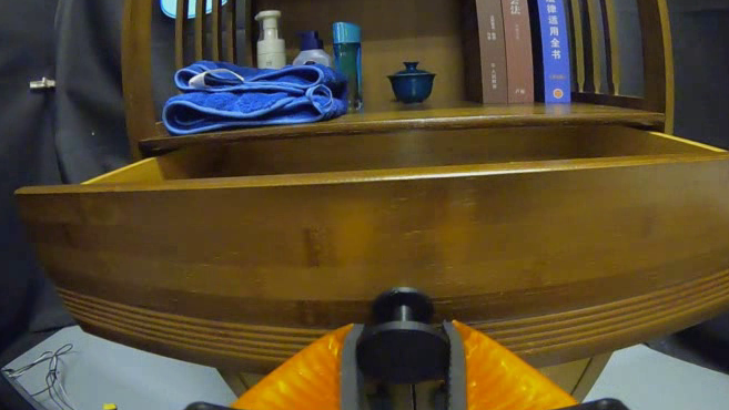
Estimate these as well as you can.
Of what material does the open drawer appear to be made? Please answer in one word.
Wood

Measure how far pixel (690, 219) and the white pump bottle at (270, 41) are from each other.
Straight line: 53.6 cm.

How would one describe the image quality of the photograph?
The image is somewhat soft and grainy, although the main objects remain recognisable.

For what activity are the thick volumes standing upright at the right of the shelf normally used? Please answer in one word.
Reading

